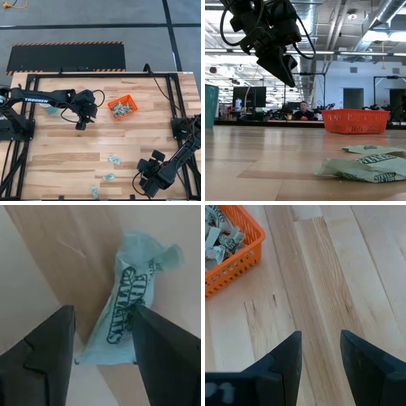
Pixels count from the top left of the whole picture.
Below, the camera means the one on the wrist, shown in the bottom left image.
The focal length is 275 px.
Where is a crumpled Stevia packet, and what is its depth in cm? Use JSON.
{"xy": [130, 297], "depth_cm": 10.5}
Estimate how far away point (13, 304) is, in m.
0.103
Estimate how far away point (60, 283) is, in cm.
10.4
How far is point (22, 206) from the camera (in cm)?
9.8
